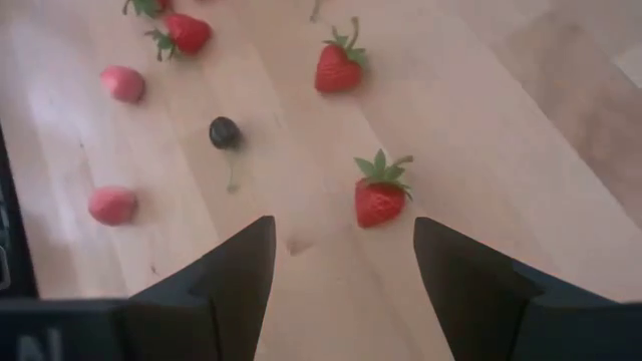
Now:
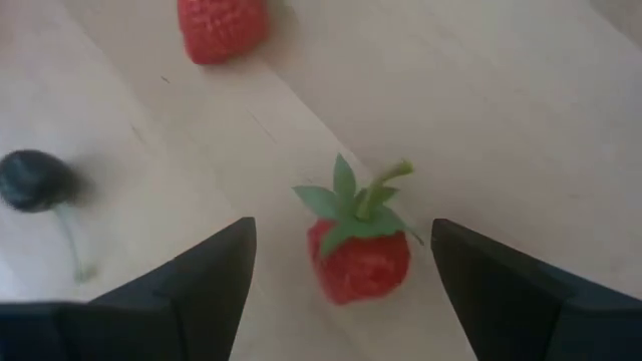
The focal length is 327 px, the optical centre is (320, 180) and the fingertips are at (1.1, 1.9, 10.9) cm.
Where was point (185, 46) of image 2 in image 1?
[314, 81]
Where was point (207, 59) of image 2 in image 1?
[324, 90]
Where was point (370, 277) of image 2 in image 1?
[380, 203]
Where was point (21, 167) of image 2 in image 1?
[221, 125]
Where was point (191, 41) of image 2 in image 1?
[319, 81]
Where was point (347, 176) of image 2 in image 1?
[382, 159]
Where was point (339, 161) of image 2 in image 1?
[379, 152]
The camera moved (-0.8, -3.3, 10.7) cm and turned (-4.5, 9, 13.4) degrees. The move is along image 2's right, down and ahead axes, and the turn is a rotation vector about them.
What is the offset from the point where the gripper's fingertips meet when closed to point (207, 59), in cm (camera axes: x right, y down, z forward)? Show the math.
In image 1: (324, 90)
Lens distortion: small
With the camera's turn undone = (324, 90) rotated by (4.5, -9, -13.4) degrees = (247, 68)
Shift in x = 247 - 207 = 40 px
Pixels from centre = 247 - 320 = -73 px
Depth = (focal length × move right - pixels from centre × move ahead) / shift = (327 × (-0.8) - (-73) × 10.7) / 40 = (-261.6 - (-781.1)) / 40 = 519.5 / 40 = 13.0 cm
Right of the camera = (x - centre x) × depth / focal length = (207 - 320) × 13.0 / 327 = -4.5 cm
Down from the camera = (y - centre y) × depth / focal length = (59 - 180) × 13.0 / 327 = -4.8 cm
Offset = (right, down, depth) - fingertips = (-4.5, -4.8, 13.0) - (1.1, 1.9, 10.9) = (-5.6, -6.7, 2.1) cm
If I closed now, would that point be between the fingertips? no
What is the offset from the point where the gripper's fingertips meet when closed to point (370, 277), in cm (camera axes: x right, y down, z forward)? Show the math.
In image 1: (380, 203)
Lens distortion: small
With the camera's turn undone = (380, 203) rotated by (4.5, -9, -13.4) degrees = (329, 169)
Shift in y = 169 - 277 = -108 px
Pixels from centre = 169 - 180 = -11 px
Depth = (focal length × move down - pixels from centre × move ahead) / shift = (327 × (-3.3) - (-11) × 10.7) / (-108) = (-1079.1 - (-117.7)) / (-108) = -961.4 / (-108) = 8.9 cm
Right of the camera = (x - centre x) × depth / focal length = (370 - 320) × 8.9 / 327 = 1.4 cm
Down from the camera = (y - centre y) × depth / focal length = (277 - 180) × 8.9 / 327 = 2.6 cm
Offset = (right, down, depth) - fingertips = (1.4, 2.6, 8.9) - (1.1, 1.9, 10.9) = (0.3, 0.7, -2.0) cm
If I closed now, would that point be between the fingertips? yes
